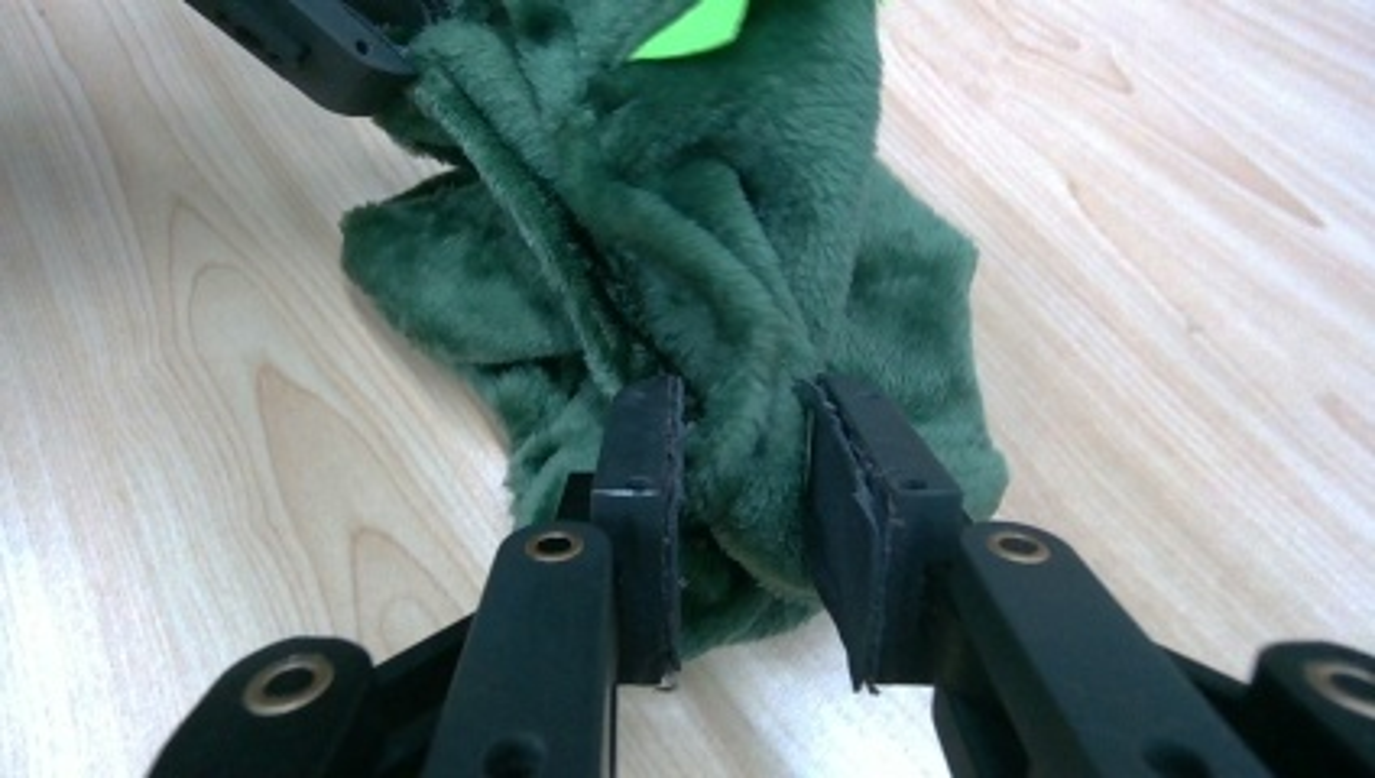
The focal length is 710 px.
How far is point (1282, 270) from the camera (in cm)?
20.8
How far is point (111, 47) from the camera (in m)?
0.246
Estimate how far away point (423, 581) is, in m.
0.164
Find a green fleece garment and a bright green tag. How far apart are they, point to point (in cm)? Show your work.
Green fleece garment: pixel (666, 225), depth ≈ 12.6 cm
Bright green tag: pixel (708, 34), depth ≈ 12.8 cm
Difference in the image plane ≈ 3.7 cm
Depth difference = 12.8 − 12.6 = 0.2 cm
Straight-line distance = √(difference in the image plane² + depth difference²) = √(3.7² + 0.2²) = 3.7 cm
